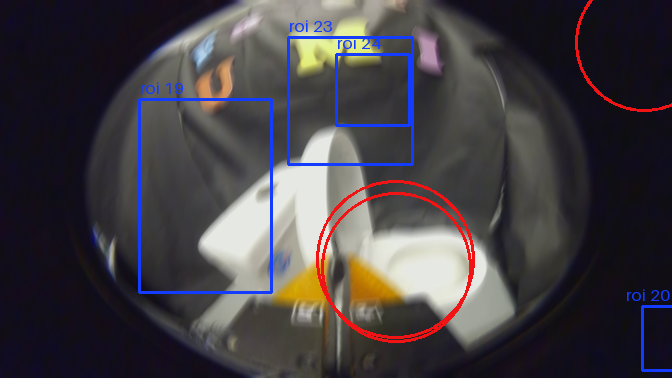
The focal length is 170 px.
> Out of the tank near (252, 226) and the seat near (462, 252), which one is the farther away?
The seat.
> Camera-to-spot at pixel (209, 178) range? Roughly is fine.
0.90 m.
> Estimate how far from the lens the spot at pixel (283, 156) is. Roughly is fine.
0.89 m.
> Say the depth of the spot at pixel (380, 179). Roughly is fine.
1.02 m.
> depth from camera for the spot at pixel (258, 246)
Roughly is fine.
0.18 m.
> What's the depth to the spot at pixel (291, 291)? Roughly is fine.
0.08 m.
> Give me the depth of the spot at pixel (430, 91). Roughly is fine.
0.63 m.
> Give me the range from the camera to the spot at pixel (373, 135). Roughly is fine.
0.84 m.
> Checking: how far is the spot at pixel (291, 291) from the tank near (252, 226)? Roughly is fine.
0.16 m.
